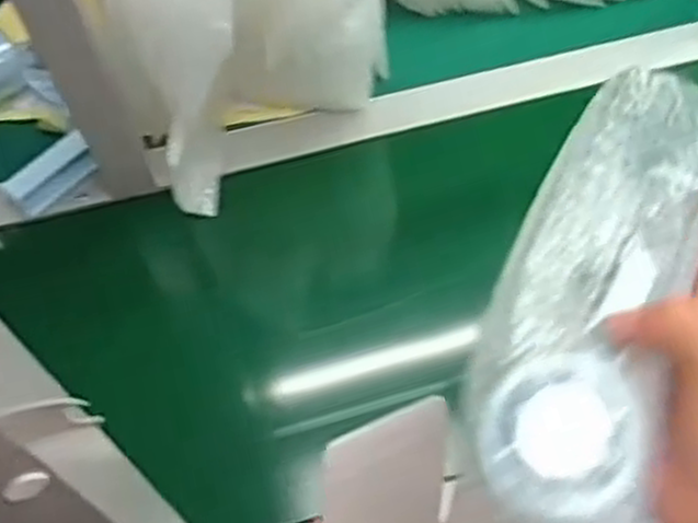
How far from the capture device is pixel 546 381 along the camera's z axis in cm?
31.4

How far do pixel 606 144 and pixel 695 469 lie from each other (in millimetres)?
130

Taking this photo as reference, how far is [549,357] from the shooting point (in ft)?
1.04

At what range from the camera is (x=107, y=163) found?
68.8 cm

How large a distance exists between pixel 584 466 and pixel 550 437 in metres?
0.01

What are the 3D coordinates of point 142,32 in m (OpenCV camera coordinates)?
(-0.137, -0.155, 0.574)

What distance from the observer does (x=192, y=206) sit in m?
0.73

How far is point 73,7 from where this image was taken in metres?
0.55

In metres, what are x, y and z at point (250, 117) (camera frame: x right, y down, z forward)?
(-0.086, -0.129, 0.758)

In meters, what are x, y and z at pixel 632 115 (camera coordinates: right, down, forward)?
(0.118, -0.061, 0.343)

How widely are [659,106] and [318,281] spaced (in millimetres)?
640

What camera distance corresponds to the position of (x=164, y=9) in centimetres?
54.7

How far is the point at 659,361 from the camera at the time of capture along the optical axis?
32.0cm

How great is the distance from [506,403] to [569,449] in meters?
0.03

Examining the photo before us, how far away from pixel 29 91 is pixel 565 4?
19.94 inches

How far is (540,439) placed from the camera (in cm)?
30.6

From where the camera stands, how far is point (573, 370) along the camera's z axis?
312 mm
